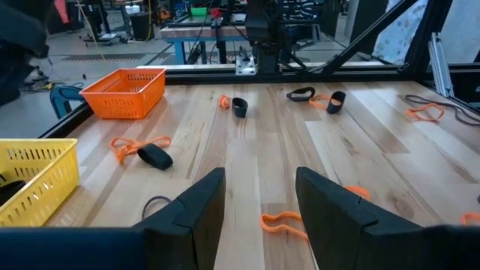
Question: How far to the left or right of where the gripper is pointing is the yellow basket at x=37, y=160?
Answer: Left: 26.1 cm

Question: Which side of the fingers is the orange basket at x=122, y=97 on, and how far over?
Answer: Left: 22.1 cm

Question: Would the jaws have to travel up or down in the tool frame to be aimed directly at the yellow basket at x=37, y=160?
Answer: Down

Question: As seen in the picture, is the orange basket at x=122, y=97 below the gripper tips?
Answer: No

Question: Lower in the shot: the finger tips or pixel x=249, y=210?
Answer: Pixel x=249, y=210

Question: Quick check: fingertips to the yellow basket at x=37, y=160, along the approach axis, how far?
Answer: Approx. 17.0 cm

